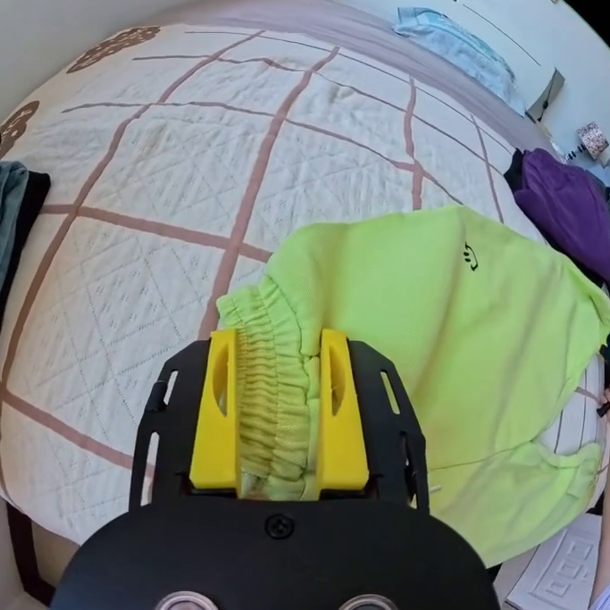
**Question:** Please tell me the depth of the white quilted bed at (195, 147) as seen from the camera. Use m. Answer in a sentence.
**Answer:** The distance between the lens and the white quilted bed at (195, 147) is 0.229 m.

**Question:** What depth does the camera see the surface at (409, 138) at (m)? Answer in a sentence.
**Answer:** In this image, the depth of the surface at (409, 138) is roughly 0.324 m.

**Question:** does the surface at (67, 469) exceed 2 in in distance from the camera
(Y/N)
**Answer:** Y.

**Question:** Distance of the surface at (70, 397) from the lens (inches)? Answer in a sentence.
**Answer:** In camera coordinates, the surface at (70, 397) has a depth of 5.1 in.

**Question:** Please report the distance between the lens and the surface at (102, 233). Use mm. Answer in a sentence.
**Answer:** The camera is separated from the surface at (102, 233) by 181 mm.

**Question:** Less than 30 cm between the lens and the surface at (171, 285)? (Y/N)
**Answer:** Y.

